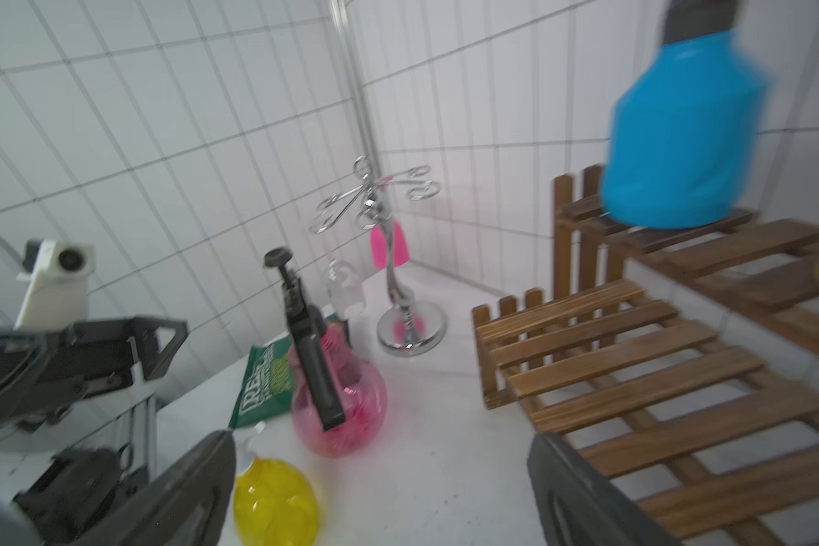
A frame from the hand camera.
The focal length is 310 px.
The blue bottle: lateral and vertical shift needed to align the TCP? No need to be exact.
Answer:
22 cm to the right / 9 cm up
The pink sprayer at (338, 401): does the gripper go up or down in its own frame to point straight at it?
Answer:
Down
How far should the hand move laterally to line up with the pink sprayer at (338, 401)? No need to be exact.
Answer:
5 cm to the left
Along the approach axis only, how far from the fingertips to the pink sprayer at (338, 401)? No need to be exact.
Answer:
18 cm
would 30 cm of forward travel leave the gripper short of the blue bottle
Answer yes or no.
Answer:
No
